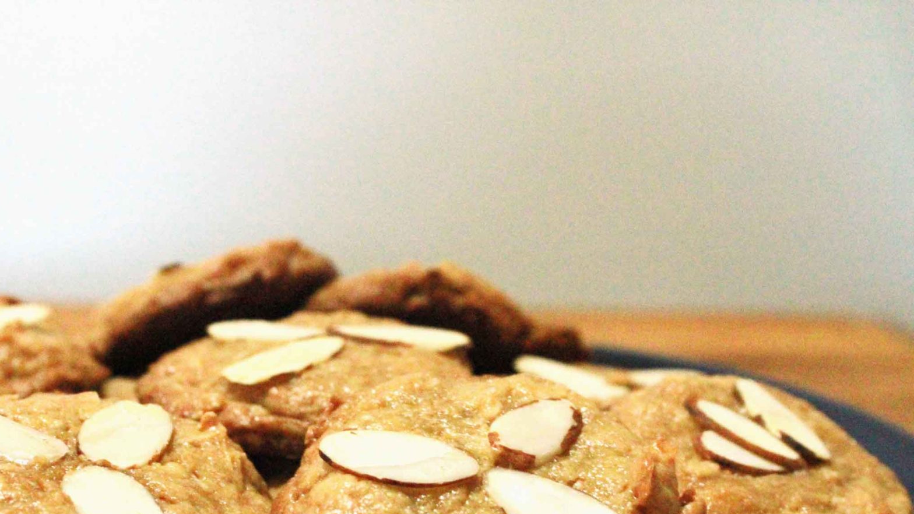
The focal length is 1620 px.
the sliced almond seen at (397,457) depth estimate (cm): 21.3
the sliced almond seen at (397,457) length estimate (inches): 0.8
